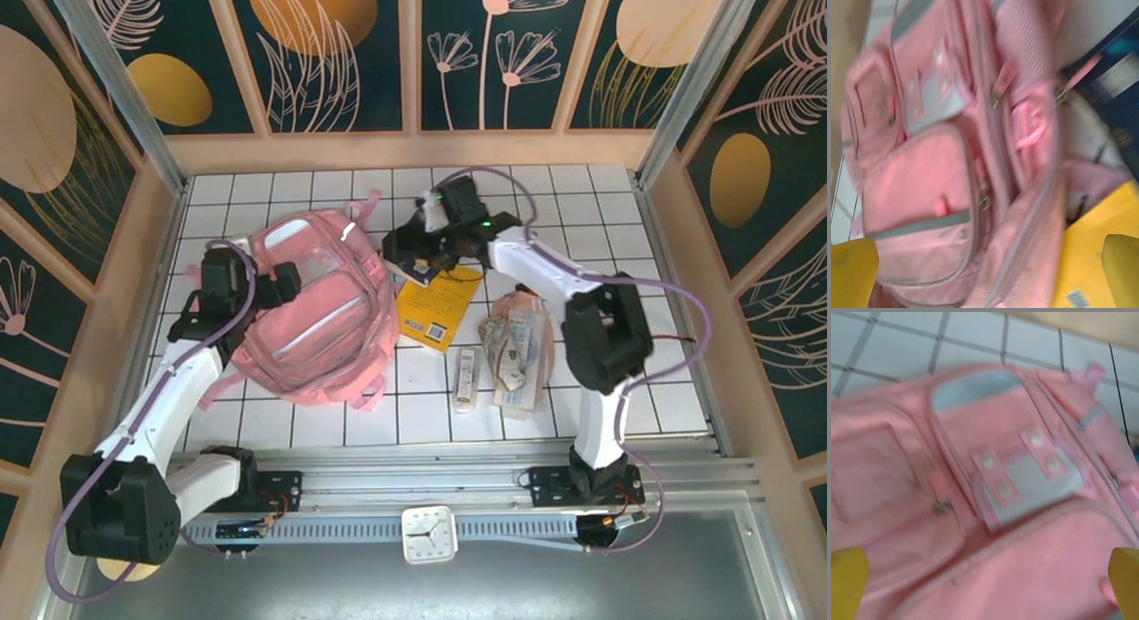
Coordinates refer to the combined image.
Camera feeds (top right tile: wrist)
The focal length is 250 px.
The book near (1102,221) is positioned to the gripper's right.
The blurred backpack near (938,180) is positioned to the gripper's left.
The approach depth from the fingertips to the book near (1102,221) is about 0.078 m.
